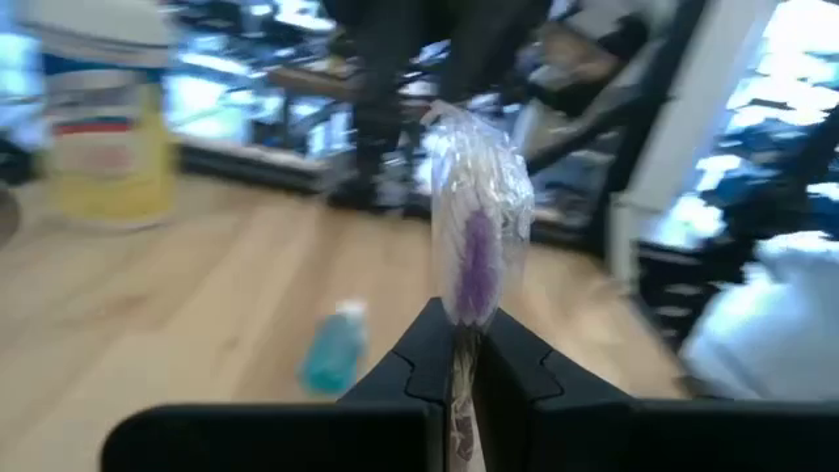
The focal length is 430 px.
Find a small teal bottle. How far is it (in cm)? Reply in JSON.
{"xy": [328, 374], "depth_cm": 29.5}
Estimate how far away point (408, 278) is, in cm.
47.0
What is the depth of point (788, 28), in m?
3.086
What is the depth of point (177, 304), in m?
0.345
